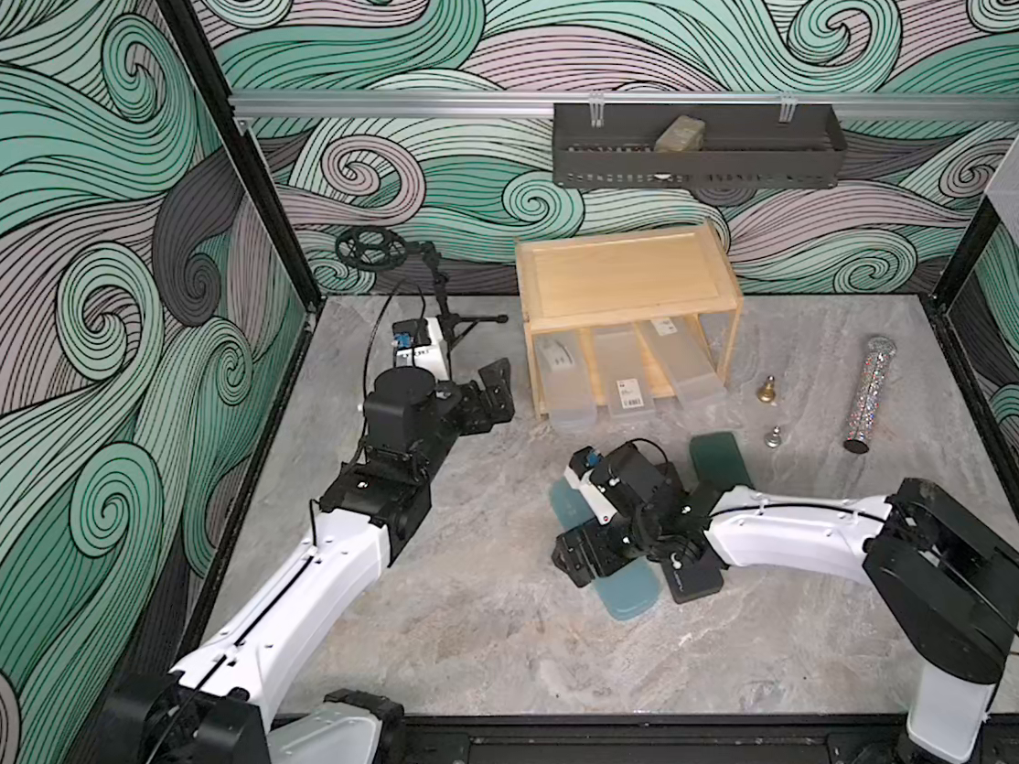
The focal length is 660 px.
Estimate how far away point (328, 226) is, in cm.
116.2
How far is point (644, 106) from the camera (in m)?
0.943
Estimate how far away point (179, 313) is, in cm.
89.6
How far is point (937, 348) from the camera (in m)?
1.167
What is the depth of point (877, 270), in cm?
124.7
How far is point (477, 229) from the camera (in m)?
1.179
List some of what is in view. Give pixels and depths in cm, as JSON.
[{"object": "beige block in tray", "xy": [683, 134], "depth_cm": 92.8}, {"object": "black mini tripod stand", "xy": [366, 247], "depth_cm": 95.0}]
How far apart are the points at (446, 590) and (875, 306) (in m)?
0.891
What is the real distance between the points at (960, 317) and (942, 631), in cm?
91.4
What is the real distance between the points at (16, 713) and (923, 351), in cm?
128.6
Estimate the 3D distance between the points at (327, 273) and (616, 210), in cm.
55.8
